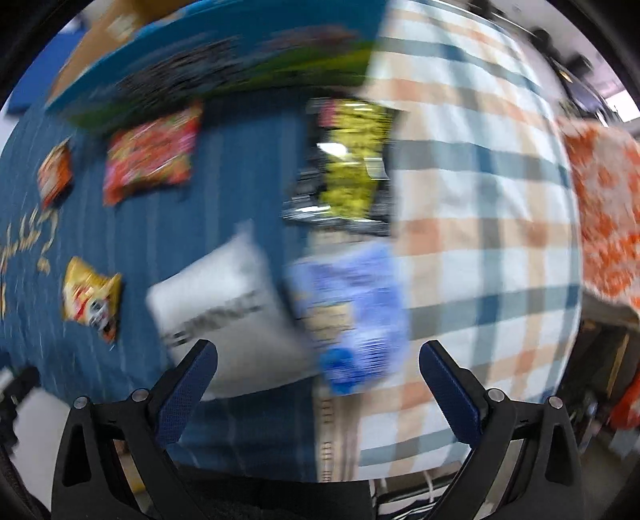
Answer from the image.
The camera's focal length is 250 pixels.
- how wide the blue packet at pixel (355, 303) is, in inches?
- Approx. 2.2 inches.
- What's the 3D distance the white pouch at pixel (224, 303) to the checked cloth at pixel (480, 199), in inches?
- Approx. 8.5 inches.
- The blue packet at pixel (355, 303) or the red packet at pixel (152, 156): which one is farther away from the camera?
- The red packet.
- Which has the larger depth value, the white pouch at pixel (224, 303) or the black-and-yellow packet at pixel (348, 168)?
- The black-and-yellow packet.
